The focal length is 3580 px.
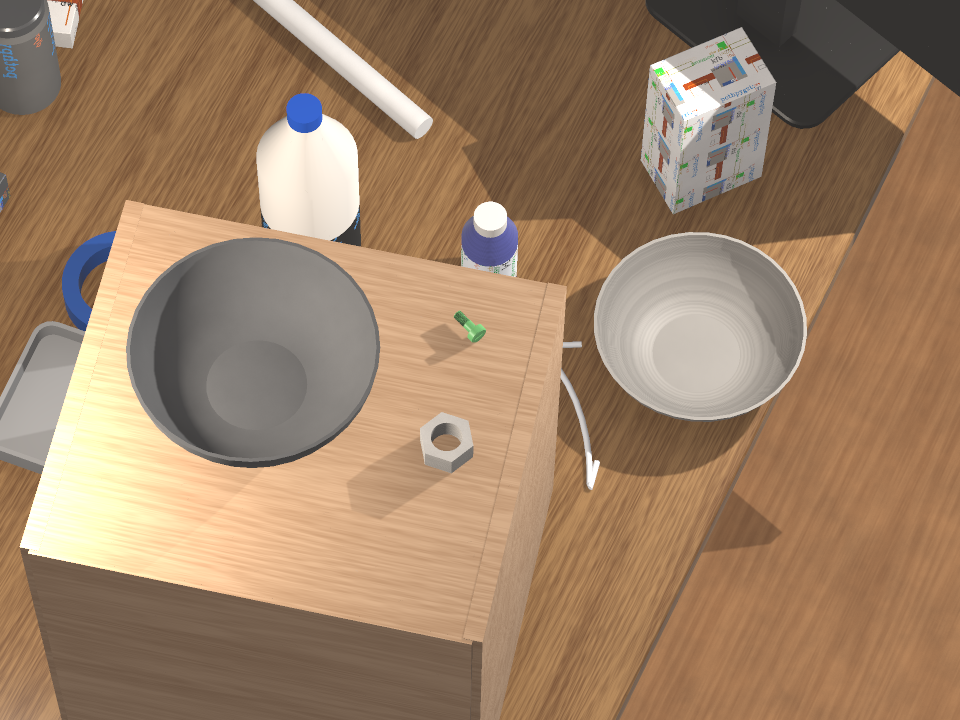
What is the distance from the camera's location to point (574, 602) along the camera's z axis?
10.377 ft

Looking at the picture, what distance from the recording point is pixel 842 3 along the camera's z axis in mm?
3334

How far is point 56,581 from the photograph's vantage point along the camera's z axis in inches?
110.46

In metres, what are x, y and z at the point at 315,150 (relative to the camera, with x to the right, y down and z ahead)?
(-0.140, -0.179, 3.056)

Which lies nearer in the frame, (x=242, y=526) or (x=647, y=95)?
(x=242, y=526)

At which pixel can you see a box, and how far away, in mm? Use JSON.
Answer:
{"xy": [707, 120], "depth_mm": 3220}

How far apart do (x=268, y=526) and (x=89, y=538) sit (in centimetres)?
13.9

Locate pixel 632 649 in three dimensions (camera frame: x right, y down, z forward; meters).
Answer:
(0.134, 0.254, 3.143)

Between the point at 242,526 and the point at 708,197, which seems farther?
the point at 708,197

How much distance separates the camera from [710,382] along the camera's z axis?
10.701 ft

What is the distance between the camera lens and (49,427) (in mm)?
3234

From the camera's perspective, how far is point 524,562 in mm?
3032

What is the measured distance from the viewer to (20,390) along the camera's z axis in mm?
3251

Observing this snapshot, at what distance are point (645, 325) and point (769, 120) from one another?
0.719 ft

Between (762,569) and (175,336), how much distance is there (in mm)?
1252

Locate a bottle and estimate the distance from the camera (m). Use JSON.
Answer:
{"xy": [490, 241], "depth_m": 3.219}

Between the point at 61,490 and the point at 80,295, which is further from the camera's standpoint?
the point at 80,295

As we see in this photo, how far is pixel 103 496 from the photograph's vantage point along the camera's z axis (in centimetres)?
279.2

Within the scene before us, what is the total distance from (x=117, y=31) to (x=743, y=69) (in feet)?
2.05
